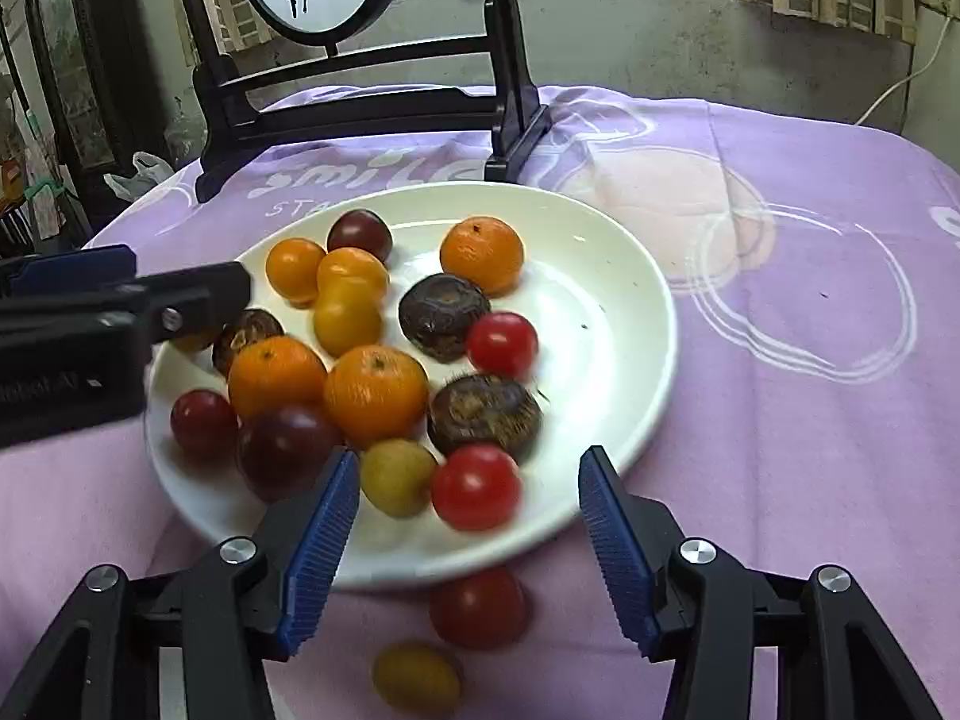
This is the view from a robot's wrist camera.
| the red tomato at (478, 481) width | 3 centimeters |
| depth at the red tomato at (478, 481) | 15 centimeters |
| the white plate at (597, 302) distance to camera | 24 centimeters |
